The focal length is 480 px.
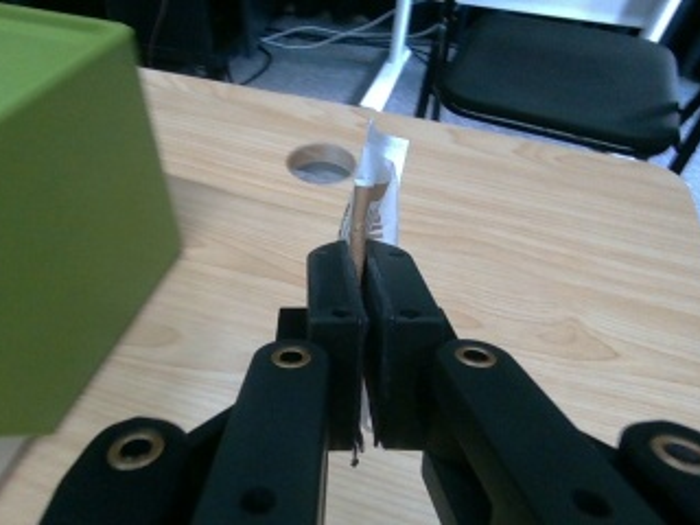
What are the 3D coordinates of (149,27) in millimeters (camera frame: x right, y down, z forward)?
(-591, -696, 1350)

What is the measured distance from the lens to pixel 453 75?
79.1 cm

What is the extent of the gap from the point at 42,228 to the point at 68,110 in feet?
0.143

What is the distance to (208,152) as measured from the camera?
34.2 cm

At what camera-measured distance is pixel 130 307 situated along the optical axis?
0.758 feet

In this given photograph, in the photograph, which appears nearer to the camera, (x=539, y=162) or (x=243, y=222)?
(x=243, y=222)

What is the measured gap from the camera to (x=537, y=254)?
0.962ft

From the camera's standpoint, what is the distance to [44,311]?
173mm

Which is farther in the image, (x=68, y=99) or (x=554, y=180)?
(x=554, y=180)

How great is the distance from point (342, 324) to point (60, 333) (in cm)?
15.9

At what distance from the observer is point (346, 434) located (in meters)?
0.082

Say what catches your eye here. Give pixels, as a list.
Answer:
- small sachet [375, 197]

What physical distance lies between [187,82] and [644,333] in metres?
0.387

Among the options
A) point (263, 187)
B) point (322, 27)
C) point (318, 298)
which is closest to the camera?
point (318, 298)

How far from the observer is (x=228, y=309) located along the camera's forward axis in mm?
248

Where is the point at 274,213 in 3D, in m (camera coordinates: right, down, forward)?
(-0.049, -0.031, 0.302)

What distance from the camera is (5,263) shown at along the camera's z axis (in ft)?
0.489

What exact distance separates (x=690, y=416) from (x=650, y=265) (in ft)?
0.314
